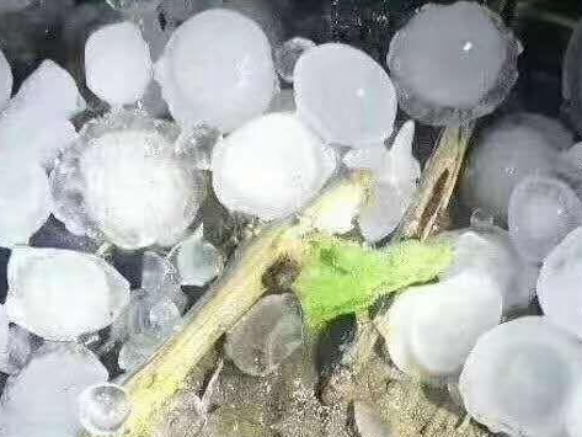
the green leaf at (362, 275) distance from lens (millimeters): 330
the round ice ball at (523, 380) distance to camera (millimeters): 320
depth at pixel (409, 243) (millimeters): 330
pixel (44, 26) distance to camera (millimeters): 342
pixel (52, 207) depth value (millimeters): 328
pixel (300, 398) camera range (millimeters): 341
